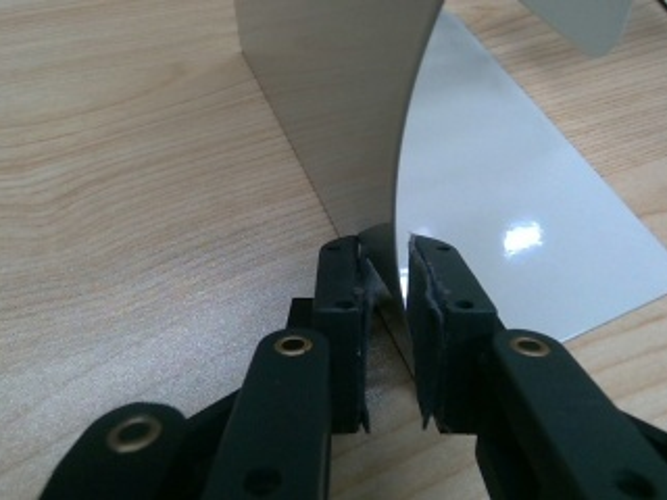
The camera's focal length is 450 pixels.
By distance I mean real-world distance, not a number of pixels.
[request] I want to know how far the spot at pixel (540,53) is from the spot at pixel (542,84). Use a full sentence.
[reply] The estimated distance from the spot at pixel (542,84) to the spot at pixel (540,53) is 1.9 centimetres.
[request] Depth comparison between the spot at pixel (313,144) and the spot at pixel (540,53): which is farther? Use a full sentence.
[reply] Out of the spot at pixel (313,144) and the spot at pixel (540,53), the one further from the camera is the spot at pixel (540,53).
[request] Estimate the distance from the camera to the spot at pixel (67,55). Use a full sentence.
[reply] The depth at the spot at pixel (67,55) is 15.7 centimetres.
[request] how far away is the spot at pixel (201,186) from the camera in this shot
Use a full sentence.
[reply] The spot at pixel (201,186) is at a depth of 13.1 centimetres.
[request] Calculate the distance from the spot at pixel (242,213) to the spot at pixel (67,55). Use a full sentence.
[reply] The estimated distance from the spot at pixel (67,55) to the spot at pixel (242,213) is 9.3 centimetres.
